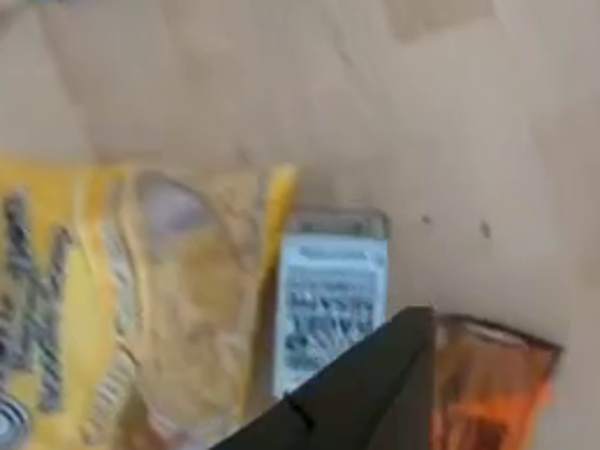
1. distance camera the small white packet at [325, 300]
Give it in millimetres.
298 mm
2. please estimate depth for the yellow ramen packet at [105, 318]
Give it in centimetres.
30 cm
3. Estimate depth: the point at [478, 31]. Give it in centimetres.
33 cm
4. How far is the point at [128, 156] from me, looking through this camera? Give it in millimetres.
348 mm
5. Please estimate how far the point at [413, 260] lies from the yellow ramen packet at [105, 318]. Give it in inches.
5 in
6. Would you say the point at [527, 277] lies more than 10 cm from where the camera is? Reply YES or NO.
YES
